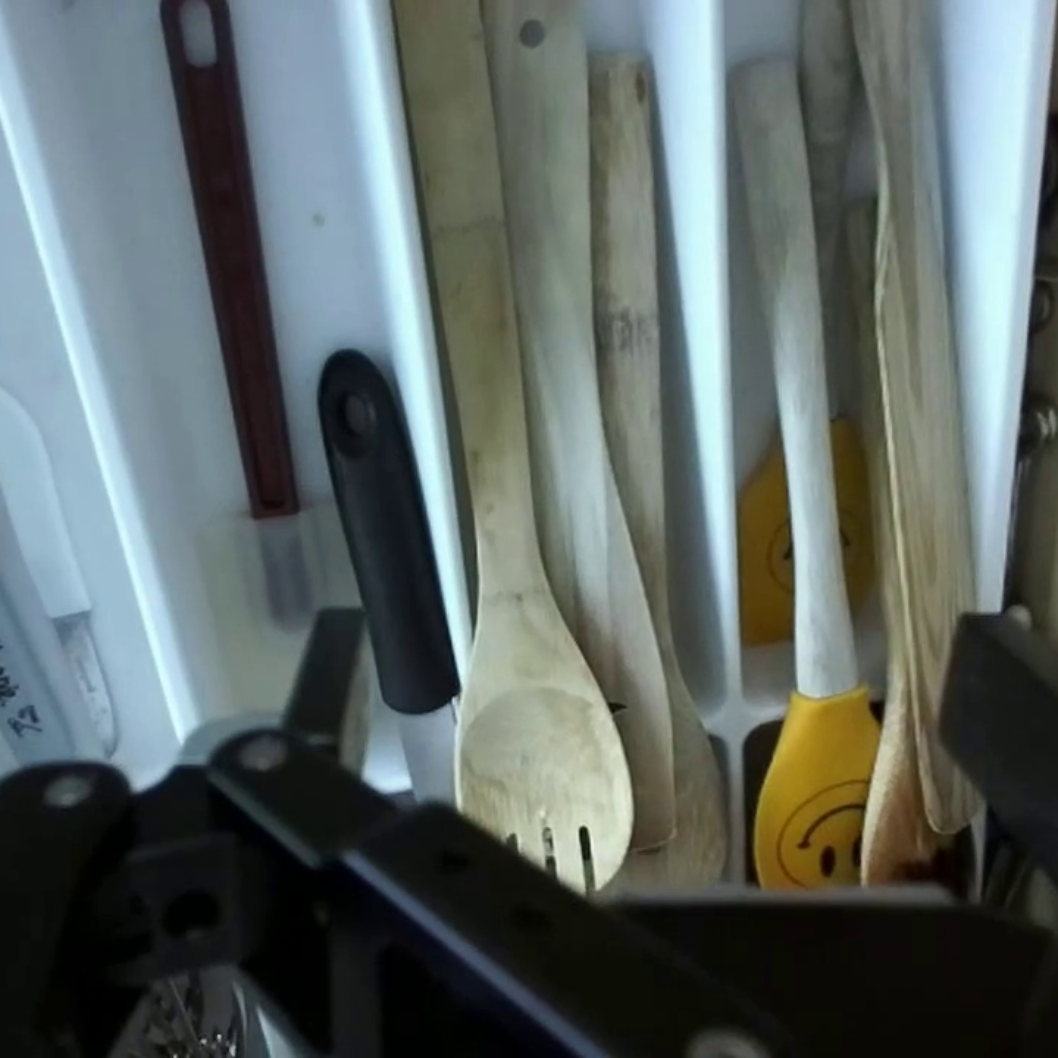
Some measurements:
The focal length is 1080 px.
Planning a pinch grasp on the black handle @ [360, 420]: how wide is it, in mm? 27
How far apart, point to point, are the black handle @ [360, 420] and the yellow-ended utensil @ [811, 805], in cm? 21.0
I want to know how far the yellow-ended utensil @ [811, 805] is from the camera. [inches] 15.2
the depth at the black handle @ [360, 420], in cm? 35.6
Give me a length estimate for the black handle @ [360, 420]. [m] 0.125
